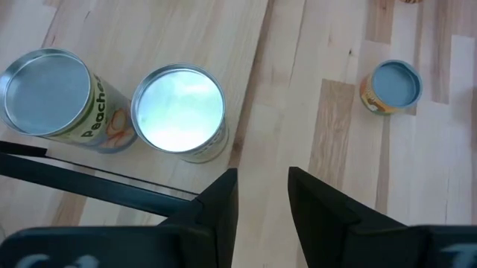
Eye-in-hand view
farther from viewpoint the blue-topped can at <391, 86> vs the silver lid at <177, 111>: The blue-topped can.
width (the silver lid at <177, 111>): 7 centimeters.
